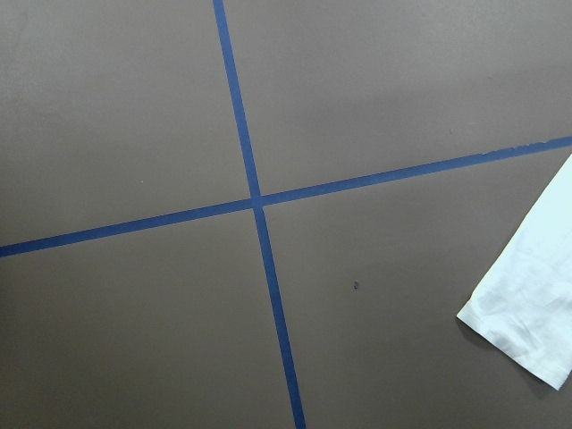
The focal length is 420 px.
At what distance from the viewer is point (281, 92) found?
1.363ft

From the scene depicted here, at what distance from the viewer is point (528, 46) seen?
1.406 ft

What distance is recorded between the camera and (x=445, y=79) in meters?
0.423

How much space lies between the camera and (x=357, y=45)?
0.422 m

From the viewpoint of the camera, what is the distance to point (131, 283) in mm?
396

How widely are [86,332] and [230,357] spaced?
137mm

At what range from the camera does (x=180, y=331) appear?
394 millimetres

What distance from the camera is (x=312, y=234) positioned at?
0.406 meters

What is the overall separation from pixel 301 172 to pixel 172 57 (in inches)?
6.77

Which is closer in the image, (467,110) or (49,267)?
(49,267)

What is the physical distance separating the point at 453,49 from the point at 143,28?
315mm

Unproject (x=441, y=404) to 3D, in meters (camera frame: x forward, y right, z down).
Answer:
(0.399, 0.149, 0.180)

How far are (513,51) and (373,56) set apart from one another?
0.482 ft

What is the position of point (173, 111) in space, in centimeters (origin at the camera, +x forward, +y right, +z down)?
(41.0, -11.1, -10.4)

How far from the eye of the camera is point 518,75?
1.398ft

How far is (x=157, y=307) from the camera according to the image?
1.297ft

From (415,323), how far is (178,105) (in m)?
0.315

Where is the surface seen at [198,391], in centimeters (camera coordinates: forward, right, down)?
(39.1, -8.2, 16.5)

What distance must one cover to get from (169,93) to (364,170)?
0.207 m
